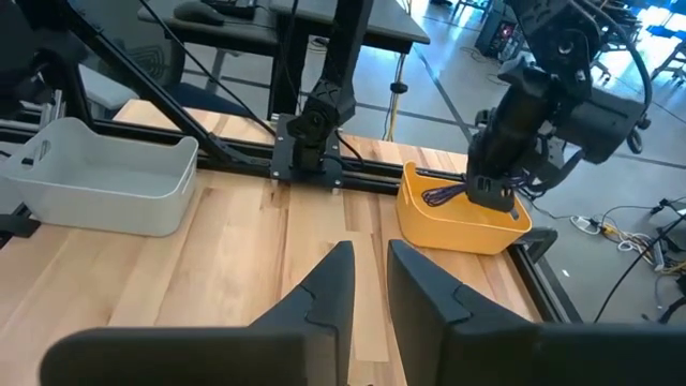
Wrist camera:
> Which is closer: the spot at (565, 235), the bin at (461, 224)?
The bin at (461, 224)
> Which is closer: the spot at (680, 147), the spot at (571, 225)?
The spot at (571, 225)
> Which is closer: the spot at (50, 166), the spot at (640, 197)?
The spot at (50, 166)
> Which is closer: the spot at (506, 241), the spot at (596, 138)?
The spot at (596, 138)
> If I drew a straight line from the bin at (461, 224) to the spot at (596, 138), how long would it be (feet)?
0.7 feet
